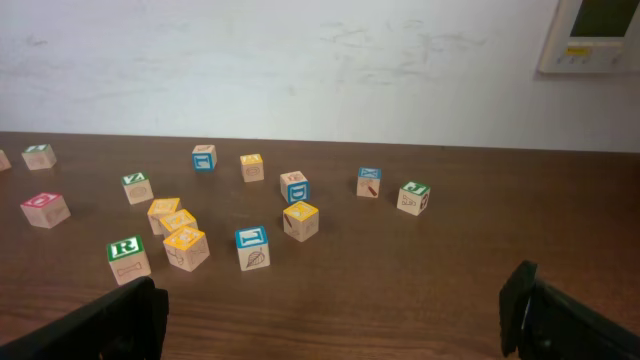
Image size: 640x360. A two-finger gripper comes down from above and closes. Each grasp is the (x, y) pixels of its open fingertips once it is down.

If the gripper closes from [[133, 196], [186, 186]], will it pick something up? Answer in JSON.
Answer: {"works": false, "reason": "finger_hits_object"}

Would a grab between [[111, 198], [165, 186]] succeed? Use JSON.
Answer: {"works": true}

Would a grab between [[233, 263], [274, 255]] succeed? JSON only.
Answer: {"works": true}

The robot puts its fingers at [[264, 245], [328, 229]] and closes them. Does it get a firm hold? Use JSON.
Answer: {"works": false, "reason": "finger_hits_object"}

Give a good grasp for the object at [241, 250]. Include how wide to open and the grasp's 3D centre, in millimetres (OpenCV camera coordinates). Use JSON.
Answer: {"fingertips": [[228, 259], [277, 249]], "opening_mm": 52, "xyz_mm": [-67, 80, 344]}

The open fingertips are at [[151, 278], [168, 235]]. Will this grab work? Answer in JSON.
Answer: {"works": false, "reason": "slips"}

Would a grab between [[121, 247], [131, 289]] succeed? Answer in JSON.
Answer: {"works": true}

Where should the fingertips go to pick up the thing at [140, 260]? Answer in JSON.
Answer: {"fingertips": [[107, 291], [147, 243]]}

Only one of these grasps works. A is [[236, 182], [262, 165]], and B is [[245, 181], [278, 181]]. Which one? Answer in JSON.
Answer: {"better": "A", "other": "slips"}

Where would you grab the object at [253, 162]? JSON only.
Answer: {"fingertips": [[237, 173], [268, 172]]}

